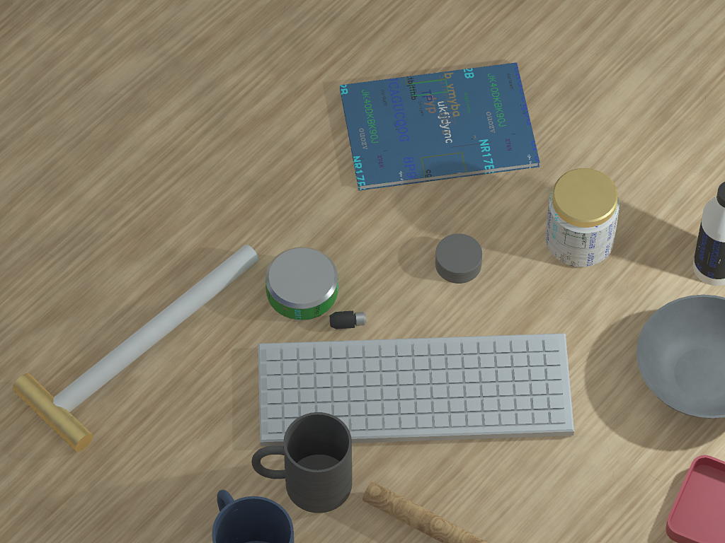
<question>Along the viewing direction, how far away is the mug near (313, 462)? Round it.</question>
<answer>3.1 m</answer>
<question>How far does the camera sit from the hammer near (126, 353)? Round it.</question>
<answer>3.2 m</answer>
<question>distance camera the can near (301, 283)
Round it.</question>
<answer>3.2 m</answer>
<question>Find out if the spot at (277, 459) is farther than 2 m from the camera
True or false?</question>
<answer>true</answer>
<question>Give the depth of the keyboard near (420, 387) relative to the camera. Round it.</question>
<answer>3.2 m</answer>
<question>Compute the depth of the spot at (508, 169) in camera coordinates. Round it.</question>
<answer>3.3 m</answer>
